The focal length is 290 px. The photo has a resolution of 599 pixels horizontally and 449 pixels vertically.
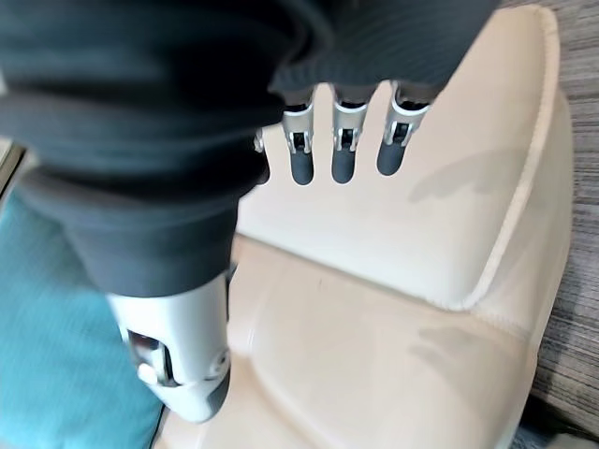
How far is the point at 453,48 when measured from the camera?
2.58 inches

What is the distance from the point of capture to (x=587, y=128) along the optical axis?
530 millimetres

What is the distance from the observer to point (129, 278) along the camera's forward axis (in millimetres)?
59

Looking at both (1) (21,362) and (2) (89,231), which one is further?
(1) (21,362)

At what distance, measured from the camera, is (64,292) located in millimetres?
432

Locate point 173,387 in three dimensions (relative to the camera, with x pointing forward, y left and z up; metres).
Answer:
(0.076, 0.029, -0.038)

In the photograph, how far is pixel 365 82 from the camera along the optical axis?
7.3cm

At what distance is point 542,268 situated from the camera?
26.3 cm

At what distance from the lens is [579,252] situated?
19.30 inches

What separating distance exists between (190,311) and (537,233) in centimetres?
28.3

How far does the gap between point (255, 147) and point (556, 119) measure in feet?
0.888

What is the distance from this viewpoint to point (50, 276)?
0.435 metres

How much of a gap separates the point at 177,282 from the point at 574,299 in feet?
2.140

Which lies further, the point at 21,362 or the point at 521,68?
the point at 21,362

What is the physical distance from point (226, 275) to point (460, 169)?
202 mm

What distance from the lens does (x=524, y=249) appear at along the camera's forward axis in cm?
23.0

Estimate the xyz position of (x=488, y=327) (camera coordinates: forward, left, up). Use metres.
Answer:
(0.253, -0.173, -0.076)

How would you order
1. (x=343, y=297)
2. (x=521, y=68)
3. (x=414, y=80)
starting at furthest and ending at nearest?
1. (x=343, y=297)
2. (x=521, y=68)
3. (x=414, y=80)

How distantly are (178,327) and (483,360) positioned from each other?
0.284m

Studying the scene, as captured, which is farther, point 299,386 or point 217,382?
point 299,386

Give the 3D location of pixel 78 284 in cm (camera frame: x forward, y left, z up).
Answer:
(44.1, 31.2, -6.8)

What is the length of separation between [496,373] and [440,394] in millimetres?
51

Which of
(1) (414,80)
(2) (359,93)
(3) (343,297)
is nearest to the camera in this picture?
(1) (414,80)
